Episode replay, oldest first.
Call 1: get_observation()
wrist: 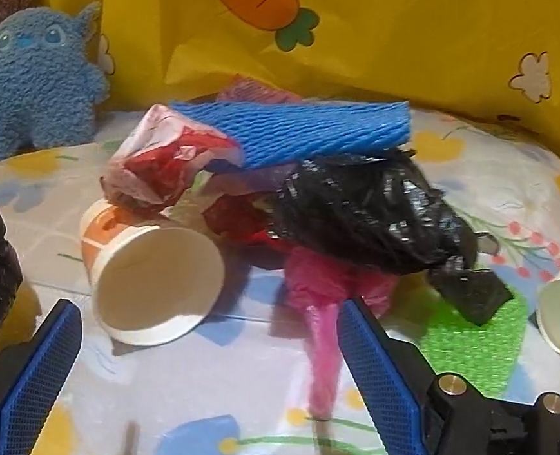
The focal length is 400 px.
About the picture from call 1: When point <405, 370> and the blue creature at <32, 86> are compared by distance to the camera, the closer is point <405, 370>.
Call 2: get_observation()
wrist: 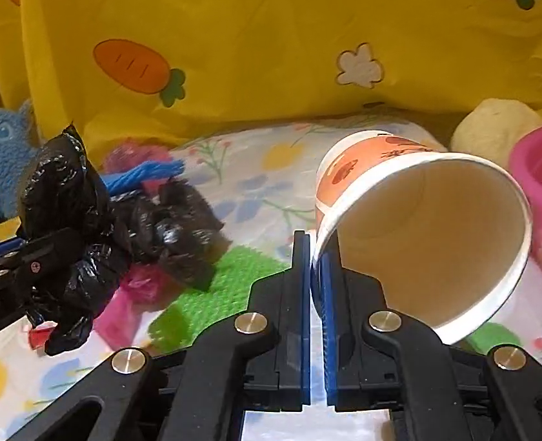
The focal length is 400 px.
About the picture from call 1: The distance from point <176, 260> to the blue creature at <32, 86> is 32.4cm.
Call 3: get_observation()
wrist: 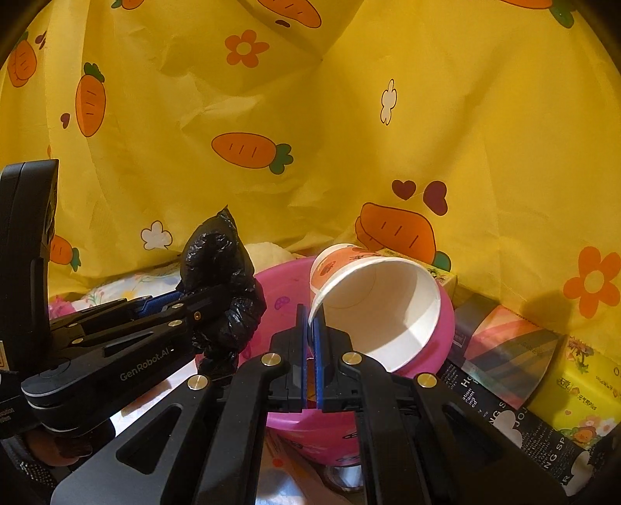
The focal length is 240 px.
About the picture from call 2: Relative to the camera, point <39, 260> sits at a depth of 16.5cm.
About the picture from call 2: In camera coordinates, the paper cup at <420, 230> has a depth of 15.6cm.
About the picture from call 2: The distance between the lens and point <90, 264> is 18.9cm.
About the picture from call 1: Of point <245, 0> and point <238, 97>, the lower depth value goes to point <238, 97>.
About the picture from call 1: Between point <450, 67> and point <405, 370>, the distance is 41.6cm.
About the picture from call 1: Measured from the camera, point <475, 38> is 36.0cm away.
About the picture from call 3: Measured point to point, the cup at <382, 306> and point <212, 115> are 46.9cm apart.
